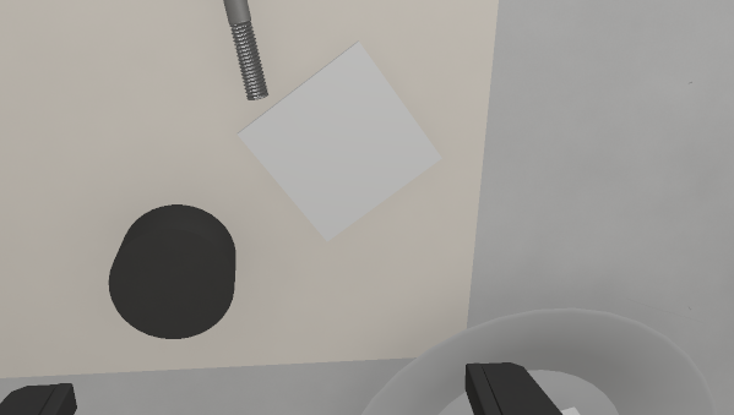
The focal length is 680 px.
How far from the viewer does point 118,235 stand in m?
0.32

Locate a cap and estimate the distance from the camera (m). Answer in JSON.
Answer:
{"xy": [174, 272], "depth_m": 0.297}

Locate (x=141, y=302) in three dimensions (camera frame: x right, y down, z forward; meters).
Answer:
(-0.100, 0.042, 0.299)

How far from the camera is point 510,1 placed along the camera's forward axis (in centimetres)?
30.9

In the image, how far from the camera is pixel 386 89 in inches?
12.26

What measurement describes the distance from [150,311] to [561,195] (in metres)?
0.21

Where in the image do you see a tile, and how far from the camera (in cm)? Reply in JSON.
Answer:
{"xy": [341, 142], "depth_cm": 31.7}

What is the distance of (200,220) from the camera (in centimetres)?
30.6

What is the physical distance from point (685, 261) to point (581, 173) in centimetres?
8.4

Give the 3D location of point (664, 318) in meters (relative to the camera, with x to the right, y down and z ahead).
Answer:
(0.165, 0.062, 0.385)

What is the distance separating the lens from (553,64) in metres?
0.32

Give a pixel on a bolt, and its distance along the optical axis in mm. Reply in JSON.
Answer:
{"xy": [238, 12], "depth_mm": 277}

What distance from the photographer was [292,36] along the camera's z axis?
0.30m

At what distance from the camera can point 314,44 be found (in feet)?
0.99

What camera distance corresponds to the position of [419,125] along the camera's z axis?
32.2 centimetres

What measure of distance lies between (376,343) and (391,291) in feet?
0.10

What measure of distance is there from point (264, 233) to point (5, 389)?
155 mm
